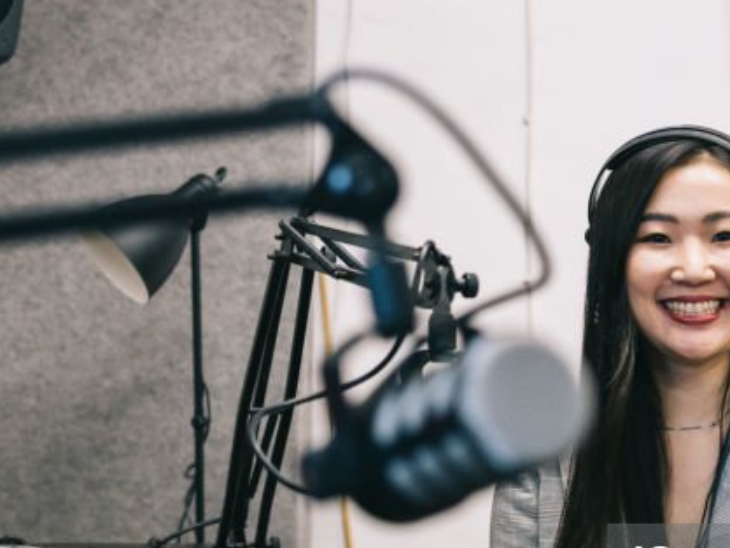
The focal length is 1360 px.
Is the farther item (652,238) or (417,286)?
(652,238)

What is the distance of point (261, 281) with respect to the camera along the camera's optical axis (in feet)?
6.26

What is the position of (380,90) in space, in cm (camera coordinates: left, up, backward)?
(-3, 28, -209)

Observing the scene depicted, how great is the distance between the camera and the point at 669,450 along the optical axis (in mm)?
1457

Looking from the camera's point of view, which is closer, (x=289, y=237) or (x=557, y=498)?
(x=289, y=237)

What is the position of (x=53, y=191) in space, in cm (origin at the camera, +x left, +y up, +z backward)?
(43, 11, -195)

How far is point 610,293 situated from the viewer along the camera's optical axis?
1.48 meters

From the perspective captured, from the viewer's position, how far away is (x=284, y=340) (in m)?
1.90

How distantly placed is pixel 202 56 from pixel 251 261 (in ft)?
0.96

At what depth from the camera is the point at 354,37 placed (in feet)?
6.88

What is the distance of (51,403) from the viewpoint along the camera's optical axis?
1.92 m

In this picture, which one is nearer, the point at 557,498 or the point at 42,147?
the point at 42,147

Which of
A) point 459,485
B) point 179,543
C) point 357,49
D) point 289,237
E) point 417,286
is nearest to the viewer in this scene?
point 459,485

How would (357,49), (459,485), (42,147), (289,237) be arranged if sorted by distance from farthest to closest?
(357,49), (289,237), (459,485), (42,147)

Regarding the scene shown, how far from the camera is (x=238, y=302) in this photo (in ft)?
6.27

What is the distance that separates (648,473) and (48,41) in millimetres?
1055

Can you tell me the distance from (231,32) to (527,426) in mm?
1520

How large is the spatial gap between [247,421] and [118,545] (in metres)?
0.32

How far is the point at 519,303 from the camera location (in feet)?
6.83

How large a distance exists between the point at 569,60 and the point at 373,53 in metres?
0.30

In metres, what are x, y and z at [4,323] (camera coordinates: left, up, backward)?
(0.50, -0.07, -1.94)

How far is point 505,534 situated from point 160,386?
2.20 ft

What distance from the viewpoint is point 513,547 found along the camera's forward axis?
1.41m
